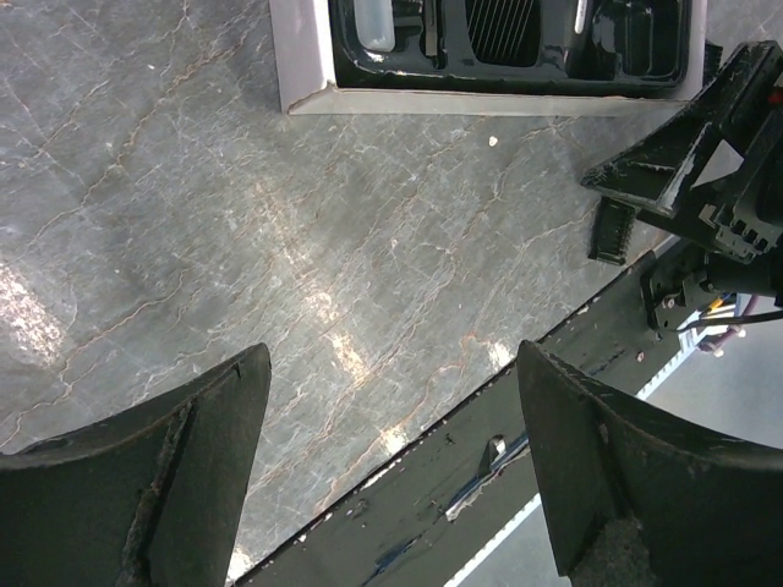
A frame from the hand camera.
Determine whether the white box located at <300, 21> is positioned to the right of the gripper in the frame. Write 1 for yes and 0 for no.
0

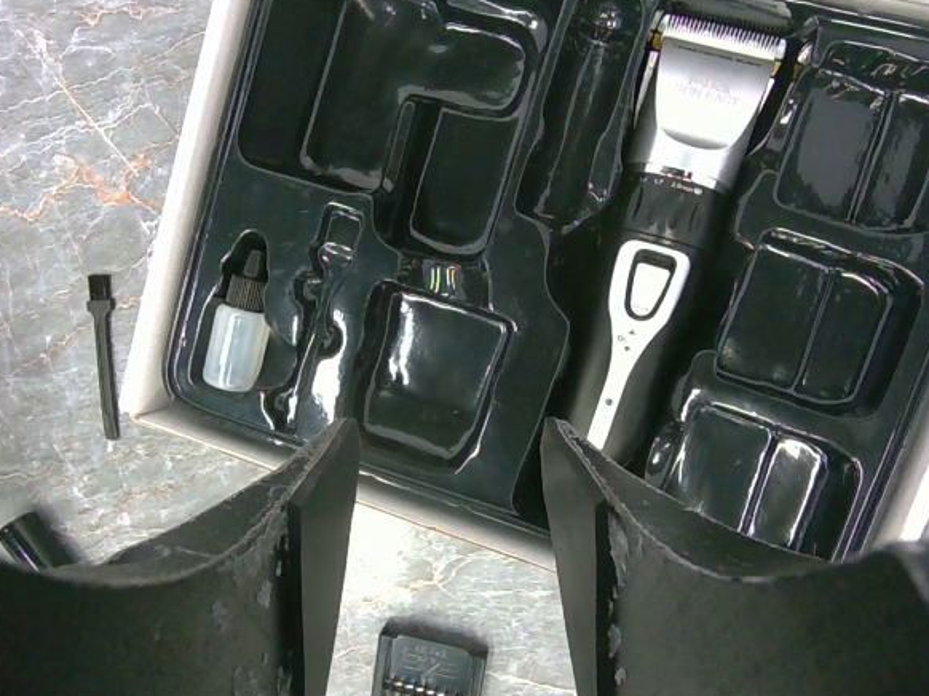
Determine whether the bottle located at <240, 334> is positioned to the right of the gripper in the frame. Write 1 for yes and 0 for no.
0

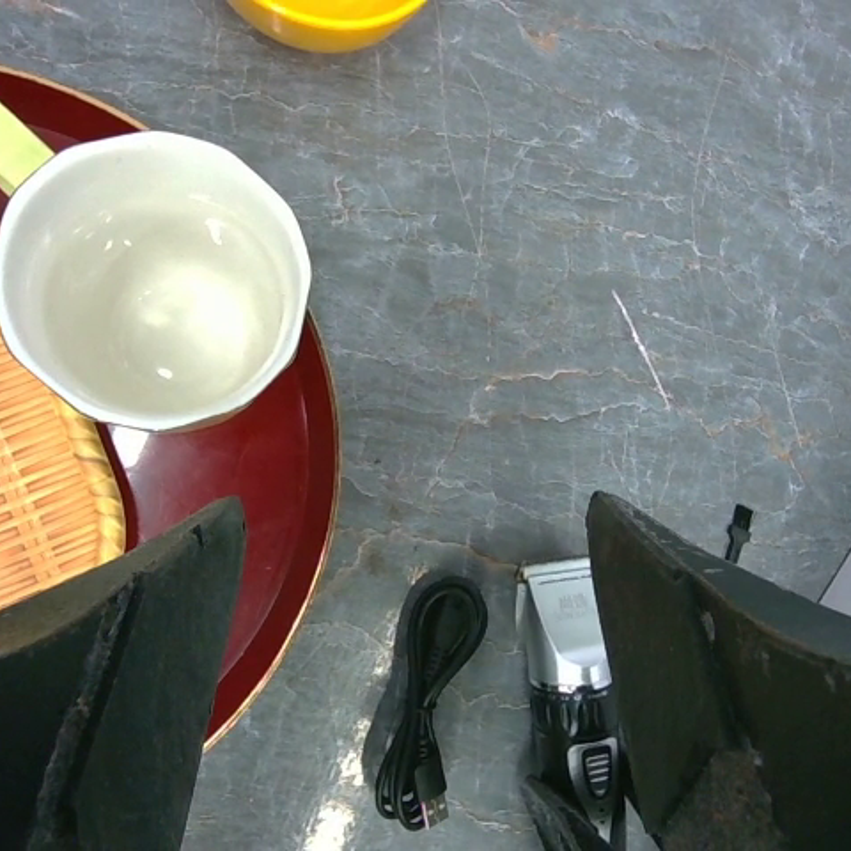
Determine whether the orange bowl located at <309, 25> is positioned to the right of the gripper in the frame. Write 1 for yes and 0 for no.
0

